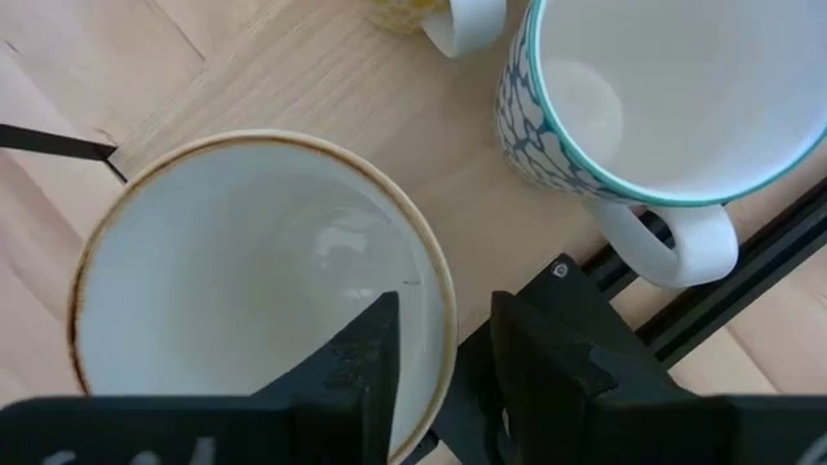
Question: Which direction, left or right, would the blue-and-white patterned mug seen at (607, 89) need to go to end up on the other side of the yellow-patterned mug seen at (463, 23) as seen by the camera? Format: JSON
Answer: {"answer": "left"}

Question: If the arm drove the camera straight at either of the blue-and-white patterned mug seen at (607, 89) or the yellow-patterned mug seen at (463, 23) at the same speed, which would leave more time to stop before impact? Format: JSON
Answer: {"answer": "the blue-and-white patterned mug"}

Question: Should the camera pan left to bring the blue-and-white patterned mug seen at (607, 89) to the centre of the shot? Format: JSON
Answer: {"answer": "no"}

